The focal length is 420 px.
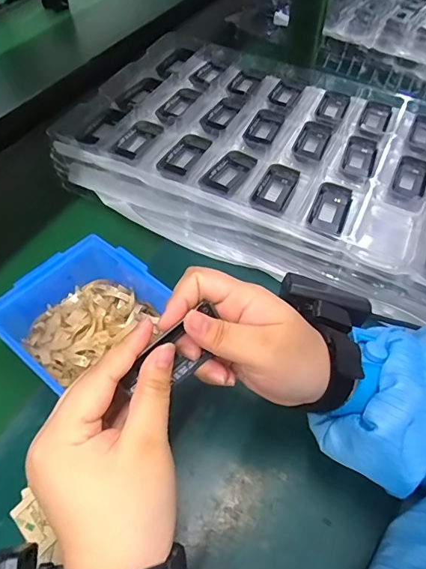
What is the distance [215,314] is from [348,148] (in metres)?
0.324

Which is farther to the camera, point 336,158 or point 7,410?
point 336,158

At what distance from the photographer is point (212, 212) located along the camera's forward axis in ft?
1.507

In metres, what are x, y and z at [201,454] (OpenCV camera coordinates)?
(-0.009, 0.141, 0.364)

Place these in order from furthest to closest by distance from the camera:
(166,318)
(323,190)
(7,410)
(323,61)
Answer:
(323,61) → (323,190) → (7,410) → (166,318)

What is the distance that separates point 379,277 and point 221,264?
0.170m

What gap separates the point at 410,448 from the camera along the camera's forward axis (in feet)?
0.945

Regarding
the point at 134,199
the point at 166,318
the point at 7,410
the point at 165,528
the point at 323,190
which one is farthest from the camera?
the point at 134,199

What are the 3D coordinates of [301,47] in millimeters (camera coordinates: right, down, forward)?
(146, -391, 665)

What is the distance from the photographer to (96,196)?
0.526 meters

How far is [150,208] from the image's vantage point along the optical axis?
49.1cm

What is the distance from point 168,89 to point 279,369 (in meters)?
0.461

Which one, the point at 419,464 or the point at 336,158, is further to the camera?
the point at 336,158

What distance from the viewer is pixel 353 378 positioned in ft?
0.922

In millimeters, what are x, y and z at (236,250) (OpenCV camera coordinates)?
(27, -39, 470)

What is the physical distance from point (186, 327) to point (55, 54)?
2.909 ft

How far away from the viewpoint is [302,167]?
478 mm

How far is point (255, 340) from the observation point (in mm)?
264

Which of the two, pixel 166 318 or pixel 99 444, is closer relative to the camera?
pixel 99 444

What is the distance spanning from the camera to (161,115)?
0.533 m

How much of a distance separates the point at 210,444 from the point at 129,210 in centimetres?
26.9

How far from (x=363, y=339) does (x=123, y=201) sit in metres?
0.314

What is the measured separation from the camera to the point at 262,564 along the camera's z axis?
32.4 cm
